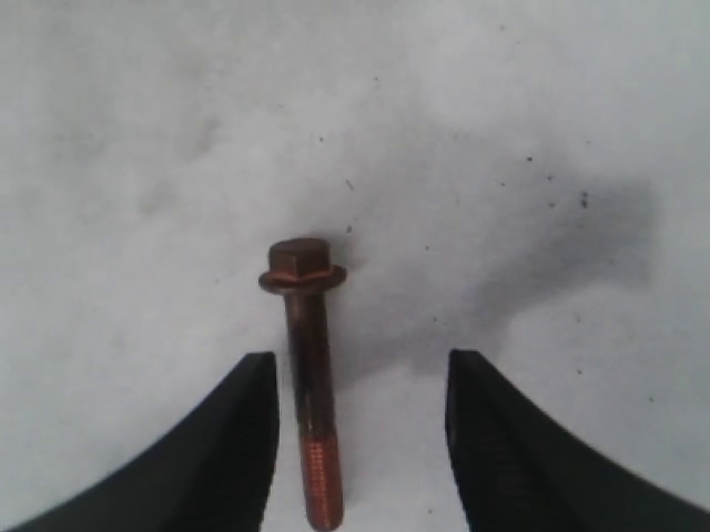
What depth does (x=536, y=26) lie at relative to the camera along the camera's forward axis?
13.4 cm

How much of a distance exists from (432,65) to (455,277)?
0.174ft

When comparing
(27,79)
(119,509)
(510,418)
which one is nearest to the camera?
(119,509)

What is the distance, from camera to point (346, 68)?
13.3cm

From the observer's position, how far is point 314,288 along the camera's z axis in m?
0.126

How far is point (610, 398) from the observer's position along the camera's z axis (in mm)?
147

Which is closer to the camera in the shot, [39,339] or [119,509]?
[119,509]

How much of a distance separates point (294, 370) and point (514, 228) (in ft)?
0.215

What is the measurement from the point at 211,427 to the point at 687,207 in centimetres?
12.6

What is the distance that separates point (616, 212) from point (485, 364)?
0.061m

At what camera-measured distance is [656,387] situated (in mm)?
147

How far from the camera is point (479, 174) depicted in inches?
5.41

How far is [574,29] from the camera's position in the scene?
0.134 metres

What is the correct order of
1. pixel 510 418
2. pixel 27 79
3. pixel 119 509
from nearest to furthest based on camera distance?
pixel 119 509
pixel 510 418
pixel 27 79

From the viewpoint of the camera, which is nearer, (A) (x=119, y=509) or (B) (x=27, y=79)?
(A) (x=119, y=509)

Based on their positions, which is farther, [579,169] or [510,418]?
[579,169]

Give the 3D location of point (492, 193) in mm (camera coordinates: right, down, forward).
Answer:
(34, -12, 138)

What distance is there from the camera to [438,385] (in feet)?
0.473

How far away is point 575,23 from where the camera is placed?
5.28 inches

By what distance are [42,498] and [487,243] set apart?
5.23 inches

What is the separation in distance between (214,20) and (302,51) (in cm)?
2.1

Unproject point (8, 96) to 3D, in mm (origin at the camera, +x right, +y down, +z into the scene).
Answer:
(-81, -34, 130)

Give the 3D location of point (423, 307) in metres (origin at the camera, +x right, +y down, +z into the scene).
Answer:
(0.017, 0.017, 0.141)
